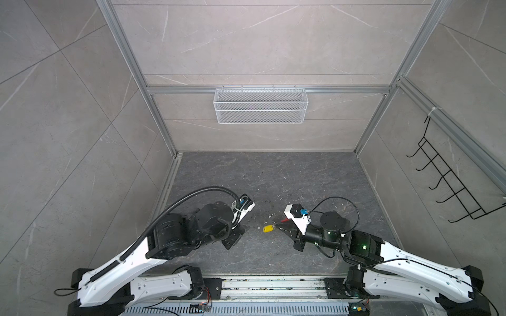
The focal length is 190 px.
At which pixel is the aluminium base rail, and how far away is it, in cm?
(235, 289), 76.4 cm
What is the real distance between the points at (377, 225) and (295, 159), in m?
0.546
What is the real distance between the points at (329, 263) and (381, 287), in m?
0.239
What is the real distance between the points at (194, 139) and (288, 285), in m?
0.936
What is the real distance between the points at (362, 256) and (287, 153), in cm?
80.6
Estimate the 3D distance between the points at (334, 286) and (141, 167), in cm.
99.9
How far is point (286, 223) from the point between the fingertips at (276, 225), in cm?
4.6
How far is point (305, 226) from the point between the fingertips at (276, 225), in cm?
10.6
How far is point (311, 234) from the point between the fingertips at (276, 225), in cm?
12.5
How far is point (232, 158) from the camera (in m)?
1.200
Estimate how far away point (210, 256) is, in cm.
83.0
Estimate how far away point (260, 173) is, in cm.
112.1
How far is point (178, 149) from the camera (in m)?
1.257
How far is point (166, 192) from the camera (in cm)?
106.6
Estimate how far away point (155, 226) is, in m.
0.395
